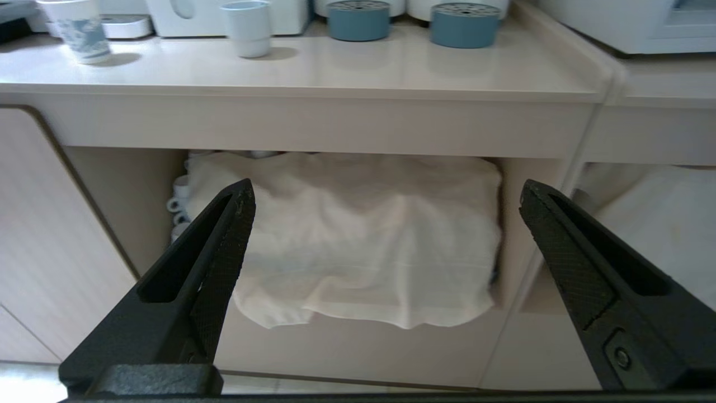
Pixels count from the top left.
Operator: How far would I have to move to get from the spot at pixel (518, 20) to the spot at pixel (249, 371) in a straight line? (in cm)
Robot: 113.4cm
Operator: Let me know the depth of the spot at pixel (249, 371). (in cm)
Robot: 106.2cm
Operator: camera distance: the spot at pixel (300, 188) less than the spot at pixel (462, 69)?
Robot: no
Operator: Estimate the real-world distance between the spot at pixel (200, 102) and the spot at pixel (301, 18). (in cm)
Robot: 29.9cm
Operator: Where along the depth axis is the spot at pixel (301, 18), counting from the camera? (in cm)
Robot: 69.9cm
Operator: Is the spot at pixel (200, 102) nearer than 100cm to the camera or not?
Robot: yes
Operator: Checking: how far is the spot at pixel (518, 20) from my camera right now? (in cm)
Robot: 75.2cm
